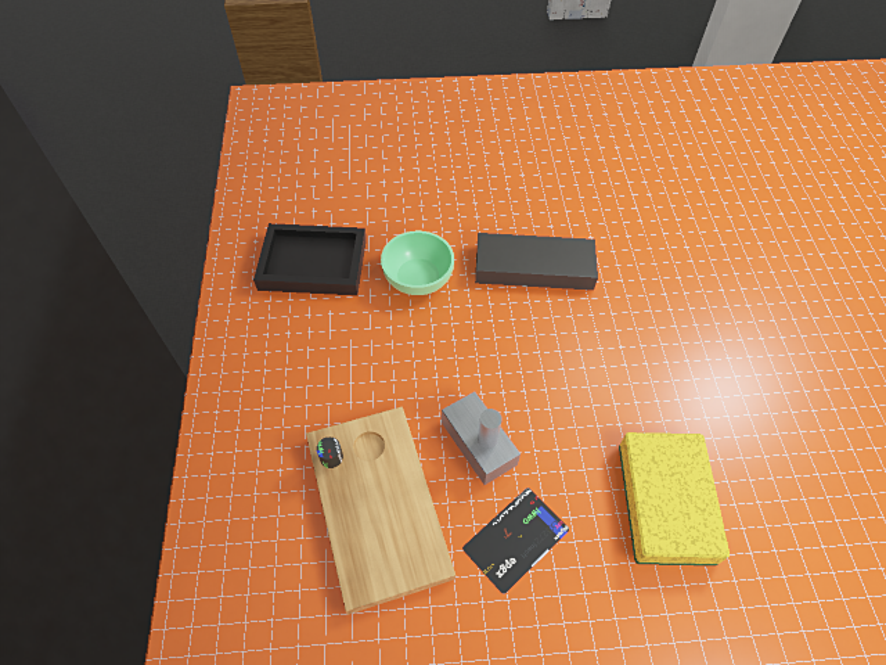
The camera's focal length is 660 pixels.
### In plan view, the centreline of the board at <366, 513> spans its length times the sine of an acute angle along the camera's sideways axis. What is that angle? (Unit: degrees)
19°.

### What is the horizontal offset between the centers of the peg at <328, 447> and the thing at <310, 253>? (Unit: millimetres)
249 millimetres.

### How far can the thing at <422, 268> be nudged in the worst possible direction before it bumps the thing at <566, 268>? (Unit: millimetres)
25 millimetres.

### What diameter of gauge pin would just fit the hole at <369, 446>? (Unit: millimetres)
30 millimetres.

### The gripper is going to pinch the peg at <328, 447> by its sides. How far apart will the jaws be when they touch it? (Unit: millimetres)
22 millimetres.

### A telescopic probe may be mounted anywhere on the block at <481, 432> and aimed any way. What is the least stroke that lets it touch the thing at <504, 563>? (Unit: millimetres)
23 millimetres.

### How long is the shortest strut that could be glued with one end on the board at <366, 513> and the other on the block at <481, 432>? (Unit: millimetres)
34 millimetres.

